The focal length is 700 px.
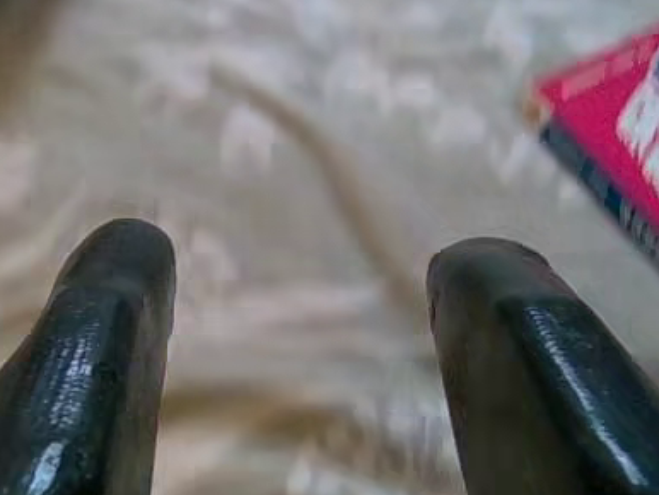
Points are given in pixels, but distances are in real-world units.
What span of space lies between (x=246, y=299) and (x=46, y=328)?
161mm

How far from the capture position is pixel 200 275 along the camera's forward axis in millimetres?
229

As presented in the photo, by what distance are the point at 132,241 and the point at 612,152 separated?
0.707 ft

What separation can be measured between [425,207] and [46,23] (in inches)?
6.81

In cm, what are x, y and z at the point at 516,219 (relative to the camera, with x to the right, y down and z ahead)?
(6.6, -1.0, 25.3)

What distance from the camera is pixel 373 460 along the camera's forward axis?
20.8cm

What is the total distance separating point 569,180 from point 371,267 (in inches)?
3.32

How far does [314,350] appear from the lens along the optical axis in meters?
0.221

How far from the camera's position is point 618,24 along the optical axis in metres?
0.307

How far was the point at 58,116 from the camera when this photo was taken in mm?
253

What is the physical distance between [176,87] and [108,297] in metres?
0.210

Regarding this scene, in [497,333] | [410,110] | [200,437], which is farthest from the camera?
[410,110]

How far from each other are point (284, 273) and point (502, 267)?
0.493 ft

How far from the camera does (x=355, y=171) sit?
0.257 meters

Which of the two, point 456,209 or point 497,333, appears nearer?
point 497,333

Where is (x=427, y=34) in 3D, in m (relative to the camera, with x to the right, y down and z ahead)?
(0.041, -0.090, 0.295)

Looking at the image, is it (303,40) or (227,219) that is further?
(303,40)

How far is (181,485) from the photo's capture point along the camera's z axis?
19.7 cm

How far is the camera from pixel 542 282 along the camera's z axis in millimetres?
82

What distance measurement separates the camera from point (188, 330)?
21.9 cm

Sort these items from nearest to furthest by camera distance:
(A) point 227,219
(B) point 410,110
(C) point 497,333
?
1. (C) point 497,333
2. (A) point 227,219
3. (B) point 410,110

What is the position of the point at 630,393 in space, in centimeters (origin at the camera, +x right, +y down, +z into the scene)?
(2.7, 1.3, 6.5)
